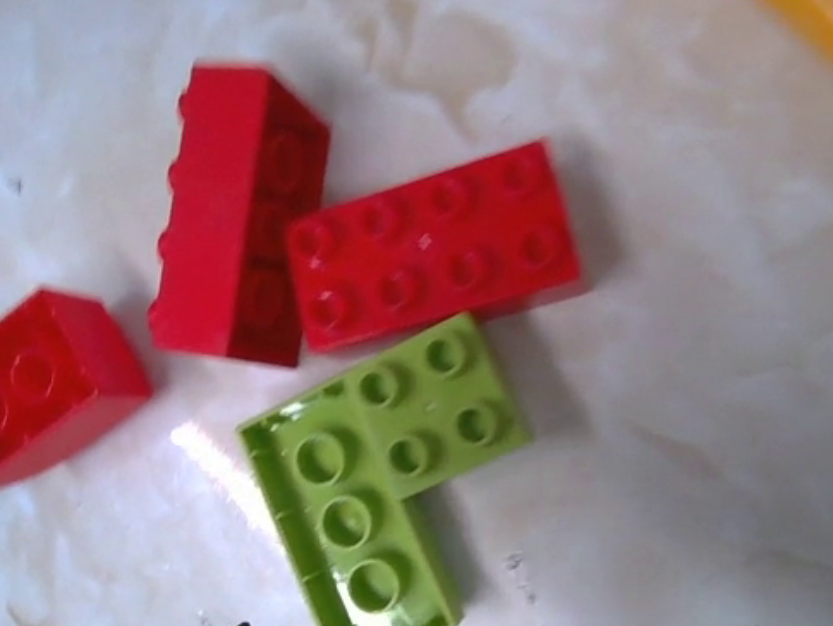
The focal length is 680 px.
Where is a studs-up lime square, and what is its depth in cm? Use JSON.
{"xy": [428, 406], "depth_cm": 14.7}
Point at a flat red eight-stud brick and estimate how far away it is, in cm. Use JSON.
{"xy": [433, 248], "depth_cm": 14.7}
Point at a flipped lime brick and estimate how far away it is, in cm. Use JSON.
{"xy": [359, 568], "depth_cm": 16.0}
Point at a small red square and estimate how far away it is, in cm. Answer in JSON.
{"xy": [33, 384], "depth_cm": 16.6}
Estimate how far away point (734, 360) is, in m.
0.154
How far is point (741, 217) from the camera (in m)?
0.154
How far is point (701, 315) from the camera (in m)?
0.155
